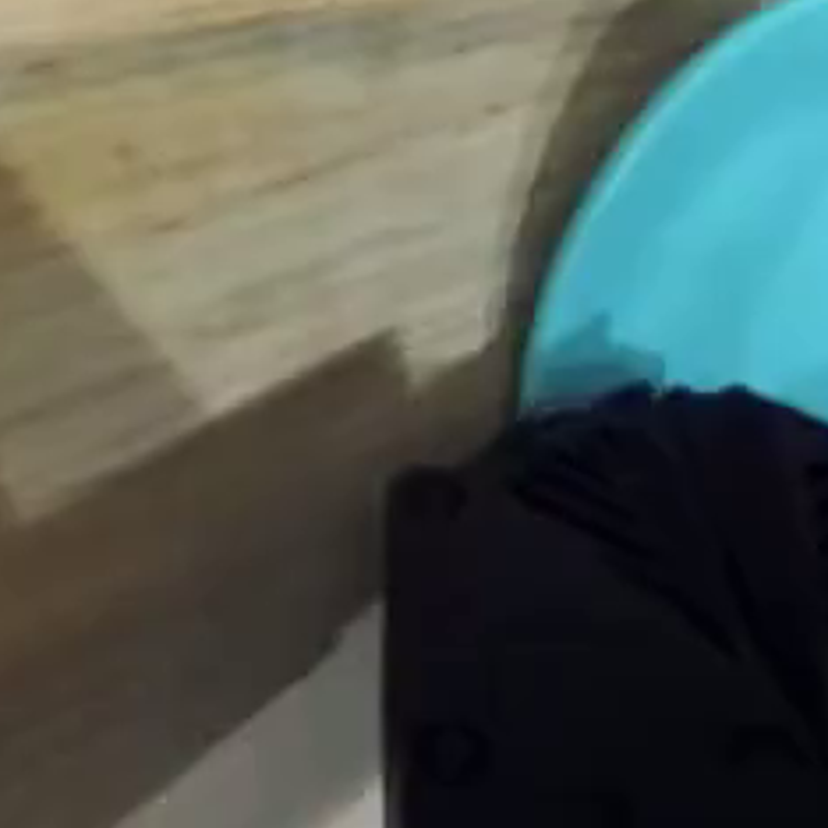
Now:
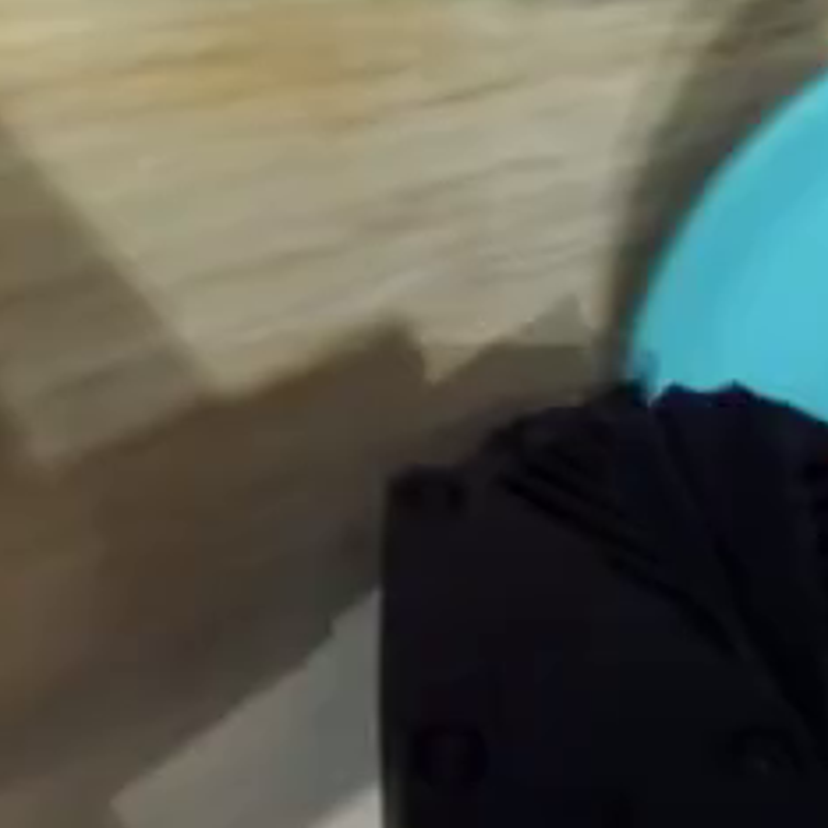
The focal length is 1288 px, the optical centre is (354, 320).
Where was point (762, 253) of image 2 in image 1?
[654, 315]
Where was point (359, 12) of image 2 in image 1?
[174, 99]
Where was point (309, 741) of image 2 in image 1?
out of view
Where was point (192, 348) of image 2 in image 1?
[0, 490]
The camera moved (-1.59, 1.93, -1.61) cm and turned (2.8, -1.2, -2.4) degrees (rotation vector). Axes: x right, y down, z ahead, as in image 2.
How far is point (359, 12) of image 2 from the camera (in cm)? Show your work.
Match in image 1: (174, 99)
Lens distortion: small
Corrected for the turn = (174, 99) rotated by (-2.8, 1.2, 2.4) degrees = (211, 157)
Parallax in x = 211 - 359 = -148 px
Pixels from centre = 211 - 354 = -143 px
Depth = (focal length * move right - pixels from centre * move ahead) / parallax = (1288 * (-1.59) - (-143) * (-1.61)) / (-148) = (-2047.92 - 230.23) / (-148) = -2278.15 / (-148) = 15.4 cm
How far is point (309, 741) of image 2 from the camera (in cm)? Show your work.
Match in image 1: out of view, so can't triangulate
Estimated depth ~ 18.2 cm
